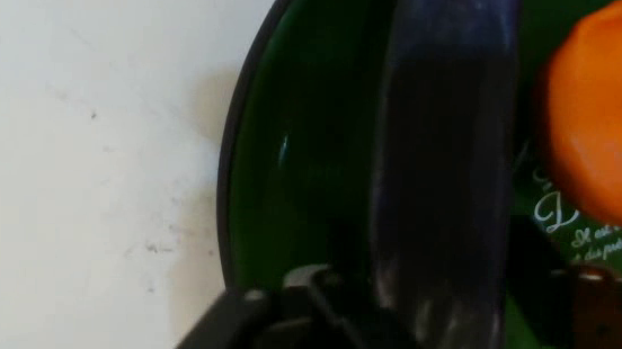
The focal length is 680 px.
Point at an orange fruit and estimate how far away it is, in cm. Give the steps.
Location: (612, 117)
Endpoints: (604, 7), (604, 222)
Apparent size = 222 - 7 = 215 px
Actual size ≈ 5.5 cm
Depth = focal length · actual size / apparent size = 680 · 5.5 / 215 = 17.4 cm
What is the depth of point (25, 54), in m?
0.247
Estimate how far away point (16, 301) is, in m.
0.250
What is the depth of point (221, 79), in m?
0.235
